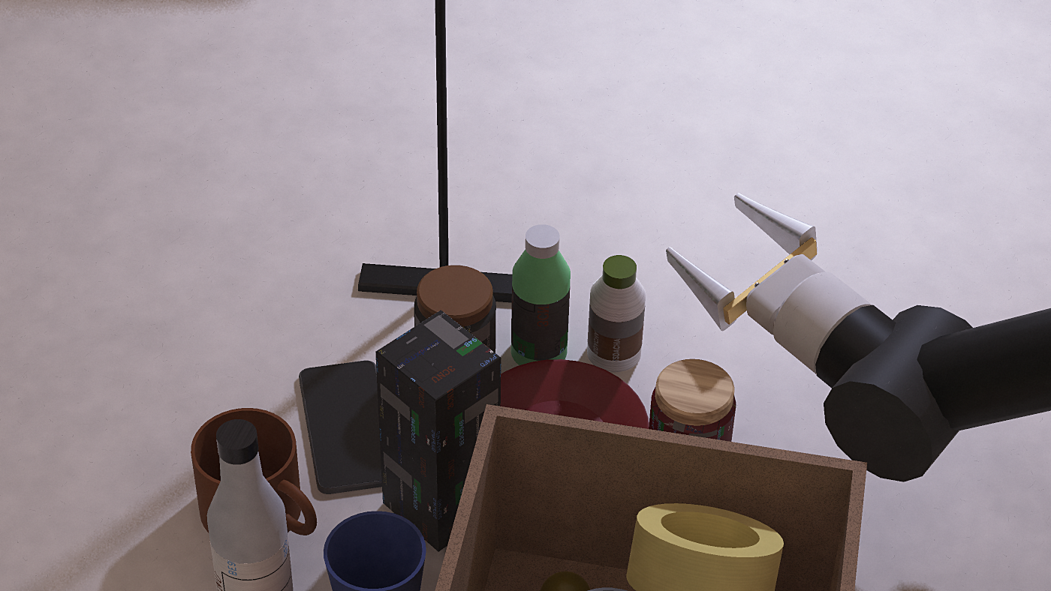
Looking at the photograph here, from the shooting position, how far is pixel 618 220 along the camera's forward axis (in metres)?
2.069

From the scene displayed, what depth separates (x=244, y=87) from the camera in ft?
7.234

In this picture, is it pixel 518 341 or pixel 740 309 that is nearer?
pixel 740 309

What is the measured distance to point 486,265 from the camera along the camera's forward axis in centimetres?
202.1

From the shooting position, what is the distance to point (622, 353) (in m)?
1.908

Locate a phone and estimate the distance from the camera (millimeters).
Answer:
(343,425), 1862 millimeters

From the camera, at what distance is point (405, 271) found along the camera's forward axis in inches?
78.57

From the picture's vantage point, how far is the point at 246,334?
195.1 cm

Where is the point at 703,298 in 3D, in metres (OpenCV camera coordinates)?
(0.150, 0.002, 1.782)

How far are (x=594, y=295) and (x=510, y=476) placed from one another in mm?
240

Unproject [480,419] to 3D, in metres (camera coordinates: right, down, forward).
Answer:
(-0.037, 0.100, 1.703)

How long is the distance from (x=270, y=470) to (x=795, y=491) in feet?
1.532

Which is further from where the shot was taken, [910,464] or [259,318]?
[259,318]

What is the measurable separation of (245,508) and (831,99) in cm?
89.4

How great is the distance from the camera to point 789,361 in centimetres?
193.8

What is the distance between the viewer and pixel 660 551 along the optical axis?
1.562 meters

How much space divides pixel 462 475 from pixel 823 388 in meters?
0.376

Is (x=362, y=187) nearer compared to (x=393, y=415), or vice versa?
(x=393, y=415)
